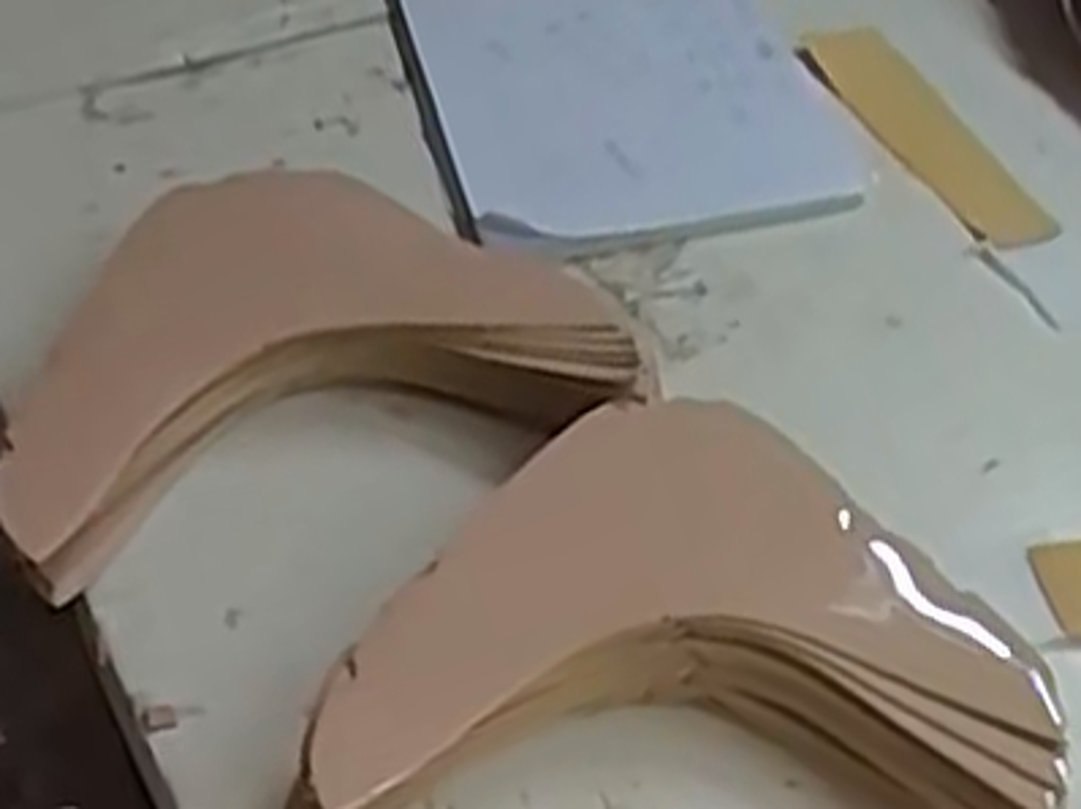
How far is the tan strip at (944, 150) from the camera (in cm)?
68.9
